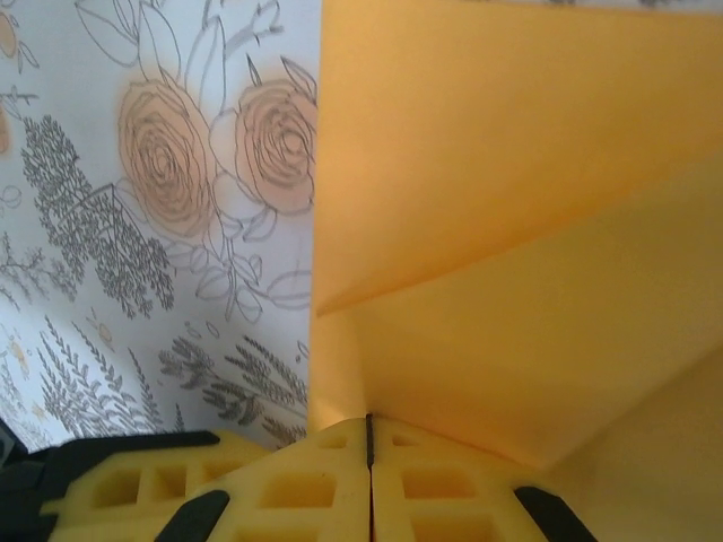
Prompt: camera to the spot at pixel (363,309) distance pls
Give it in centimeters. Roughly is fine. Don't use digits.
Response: nine centimetres

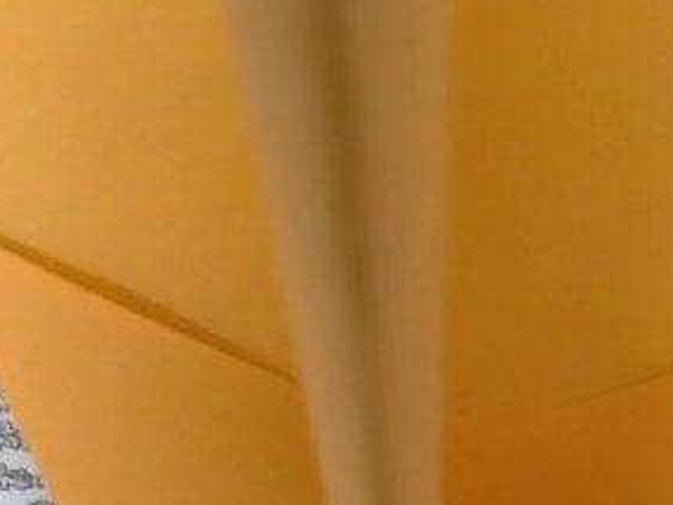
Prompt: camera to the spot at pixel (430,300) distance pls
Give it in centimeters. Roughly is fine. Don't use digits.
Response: nine centimetres

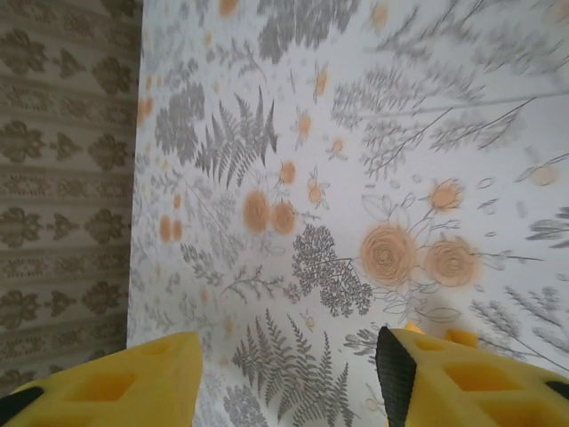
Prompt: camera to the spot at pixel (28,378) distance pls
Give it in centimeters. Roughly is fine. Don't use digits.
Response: sixty-one centimetres

